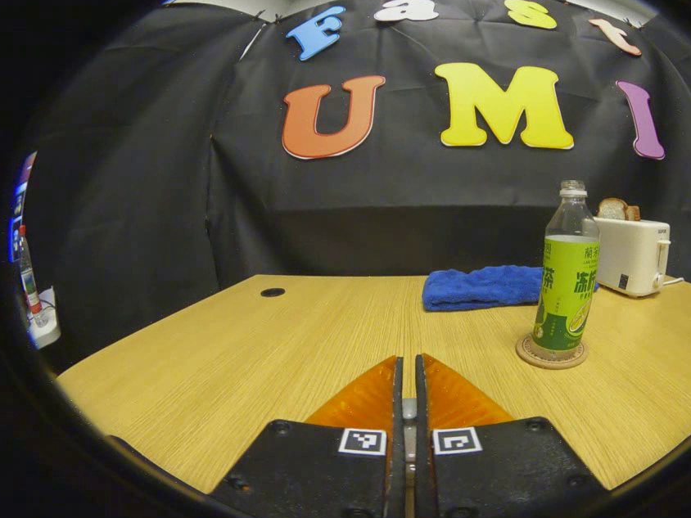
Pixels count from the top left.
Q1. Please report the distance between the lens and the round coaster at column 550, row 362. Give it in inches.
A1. 7.2in

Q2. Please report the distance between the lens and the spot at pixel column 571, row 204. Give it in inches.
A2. 6.5in

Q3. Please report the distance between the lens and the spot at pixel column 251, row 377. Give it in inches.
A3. 9.3in

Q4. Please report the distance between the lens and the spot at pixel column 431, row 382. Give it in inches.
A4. 4.3in

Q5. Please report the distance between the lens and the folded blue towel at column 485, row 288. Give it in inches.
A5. 14.8in

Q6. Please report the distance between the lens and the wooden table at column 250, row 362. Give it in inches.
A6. 10.5in

